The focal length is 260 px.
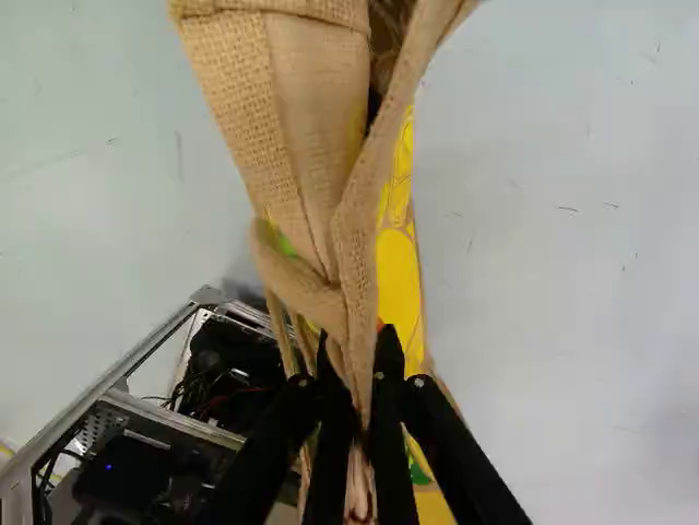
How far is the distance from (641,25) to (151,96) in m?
0.811

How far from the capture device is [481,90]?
1.405 feet

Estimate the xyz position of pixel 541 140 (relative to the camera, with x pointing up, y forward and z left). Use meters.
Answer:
(0.231, 0.456, -0.318)

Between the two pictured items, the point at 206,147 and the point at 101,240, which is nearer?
the point at 206,147

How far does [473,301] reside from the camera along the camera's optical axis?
1.947ft

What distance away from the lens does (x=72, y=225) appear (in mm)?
545

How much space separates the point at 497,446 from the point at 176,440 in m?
0.883

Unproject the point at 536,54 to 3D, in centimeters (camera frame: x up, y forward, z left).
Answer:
(34.4, 40.4, -27.9)

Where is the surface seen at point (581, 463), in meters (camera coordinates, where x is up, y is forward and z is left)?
(-0.631, 0.842, -0.734)

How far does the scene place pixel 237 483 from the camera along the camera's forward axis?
0.085m

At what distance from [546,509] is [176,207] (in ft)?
5.115

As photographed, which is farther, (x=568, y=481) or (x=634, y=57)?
(x=568, y=481)

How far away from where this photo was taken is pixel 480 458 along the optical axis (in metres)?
0.092

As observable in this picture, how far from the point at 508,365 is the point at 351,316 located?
0.713 metres

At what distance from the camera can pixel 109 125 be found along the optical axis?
0.464 meters

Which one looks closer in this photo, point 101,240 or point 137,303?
point 101,240

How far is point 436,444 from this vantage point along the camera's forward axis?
10.3cm

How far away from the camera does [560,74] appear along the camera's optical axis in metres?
0.414

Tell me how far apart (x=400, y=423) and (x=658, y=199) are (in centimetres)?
70.7

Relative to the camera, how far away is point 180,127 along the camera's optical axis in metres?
0.464

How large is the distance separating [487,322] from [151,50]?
0.826m

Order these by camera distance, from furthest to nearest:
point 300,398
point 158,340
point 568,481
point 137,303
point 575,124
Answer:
point 568,481, point 137,303, point 575,124, point 158,340, point 300,398

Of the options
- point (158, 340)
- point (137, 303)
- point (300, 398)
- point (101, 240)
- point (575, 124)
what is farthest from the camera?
point (137, 303)
